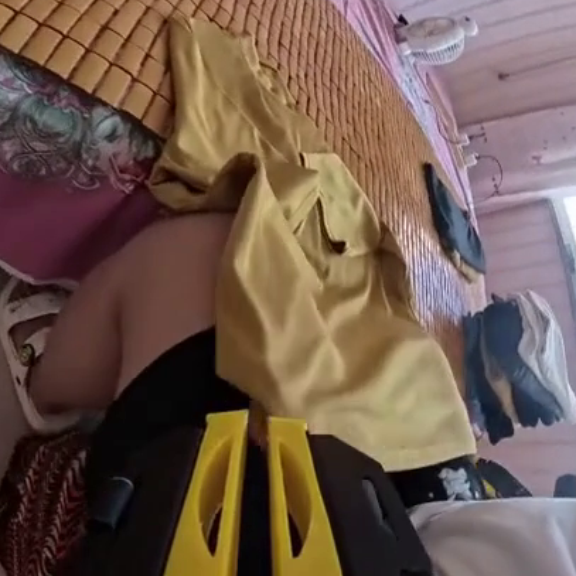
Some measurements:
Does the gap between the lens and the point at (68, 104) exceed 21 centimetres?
yes

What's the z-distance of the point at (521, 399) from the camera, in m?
1.000 metres, roughly.

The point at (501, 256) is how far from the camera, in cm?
I'd estimate 229.3 centimetres.

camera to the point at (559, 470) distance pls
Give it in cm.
Roughly 171.3 centimetres from the viewpoint.

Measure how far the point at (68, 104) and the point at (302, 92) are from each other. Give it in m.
roughly 0.427 metres

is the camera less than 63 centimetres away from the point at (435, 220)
no

